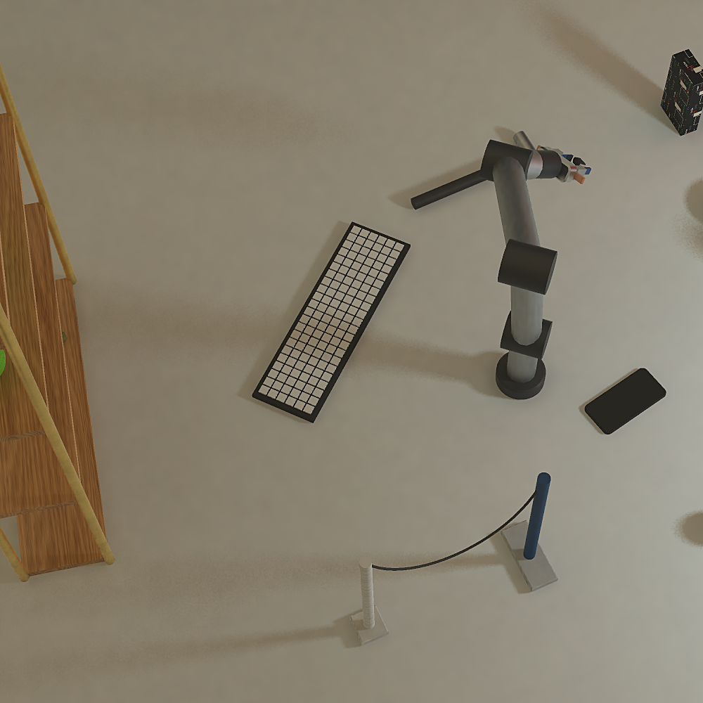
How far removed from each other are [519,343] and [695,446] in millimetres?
402

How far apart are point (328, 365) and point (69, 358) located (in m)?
0.500

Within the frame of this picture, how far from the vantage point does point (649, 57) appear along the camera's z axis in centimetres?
332.0

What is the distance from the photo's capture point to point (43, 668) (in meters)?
2.709

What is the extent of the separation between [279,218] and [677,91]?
851 millimetres

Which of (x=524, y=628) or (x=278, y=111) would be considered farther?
(x=278, y=111)

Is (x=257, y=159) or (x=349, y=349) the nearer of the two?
(x=349, y=349)

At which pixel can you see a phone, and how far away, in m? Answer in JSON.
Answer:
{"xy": [625, 401], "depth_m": 2.918}

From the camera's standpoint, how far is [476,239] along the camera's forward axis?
3.111 meters

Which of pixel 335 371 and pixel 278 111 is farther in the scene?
pixel 278 111

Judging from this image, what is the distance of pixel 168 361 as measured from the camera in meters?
2.996

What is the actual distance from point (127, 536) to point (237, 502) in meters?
0.209

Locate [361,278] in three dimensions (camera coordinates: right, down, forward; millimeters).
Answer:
(20, -143, 3054)

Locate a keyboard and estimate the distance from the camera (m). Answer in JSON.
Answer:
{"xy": [331, 322], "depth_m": 3.008}

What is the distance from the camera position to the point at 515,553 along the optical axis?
9.090 ft

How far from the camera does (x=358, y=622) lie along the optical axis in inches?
106.99

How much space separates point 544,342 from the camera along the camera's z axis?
276.5 centimetres

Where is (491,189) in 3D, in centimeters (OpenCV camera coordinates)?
(28.5, -33.1, 316.8)

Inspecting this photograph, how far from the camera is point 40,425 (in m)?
2.324
